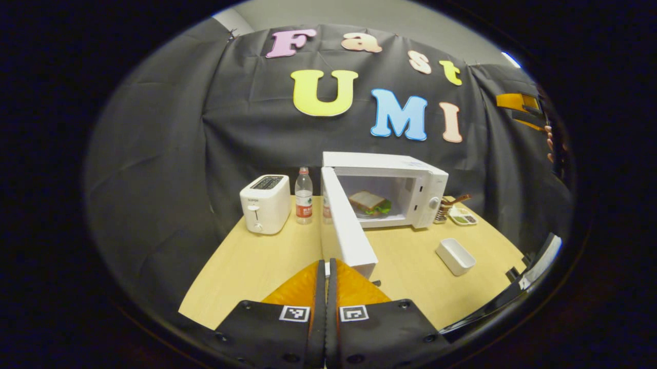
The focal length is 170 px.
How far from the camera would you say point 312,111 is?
0.712 meters

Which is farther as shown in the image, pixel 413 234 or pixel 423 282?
pixel 413 234

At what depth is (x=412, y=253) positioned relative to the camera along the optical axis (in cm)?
44.6

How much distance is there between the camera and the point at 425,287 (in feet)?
0.994

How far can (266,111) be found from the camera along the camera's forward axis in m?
0.671

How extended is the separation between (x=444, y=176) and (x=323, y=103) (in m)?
0.647

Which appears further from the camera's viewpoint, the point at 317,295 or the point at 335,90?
the point at 335,90

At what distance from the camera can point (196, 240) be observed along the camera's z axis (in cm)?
61.5

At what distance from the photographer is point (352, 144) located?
31.16 inches

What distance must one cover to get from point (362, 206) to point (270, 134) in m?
0.563

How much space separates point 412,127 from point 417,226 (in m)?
0.614

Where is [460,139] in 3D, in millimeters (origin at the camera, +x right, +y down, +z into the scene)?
(888, -370, 797)

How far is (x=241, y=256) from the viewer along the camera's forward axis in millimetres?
408

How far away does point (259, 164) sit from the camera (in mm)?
761

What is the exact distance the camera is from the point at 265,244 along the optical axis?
19.05 inches

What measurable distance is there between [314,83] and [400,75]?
498mm

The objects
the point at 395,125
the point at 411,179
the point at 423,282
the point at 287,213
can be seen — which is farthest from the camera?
the point at 395,125

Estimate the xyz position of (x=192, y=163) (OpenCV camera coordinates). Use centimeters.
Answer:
(-66.5, -13.4, 59.0)

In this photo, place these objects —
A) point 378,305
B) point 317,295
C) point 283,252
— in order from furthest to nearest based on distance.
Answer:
1. point 283,252
2. point 317,295
3. point 378,305

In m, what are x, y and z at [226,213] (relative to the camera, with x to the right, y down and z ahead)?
(-0.621, 0.181, 0.850)

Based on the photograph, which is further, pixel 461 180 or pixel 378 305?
pixel 461 180

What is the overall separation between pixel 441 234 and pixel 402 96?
0.808 m

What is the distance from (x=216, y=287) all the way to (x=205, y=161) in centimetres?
71.4
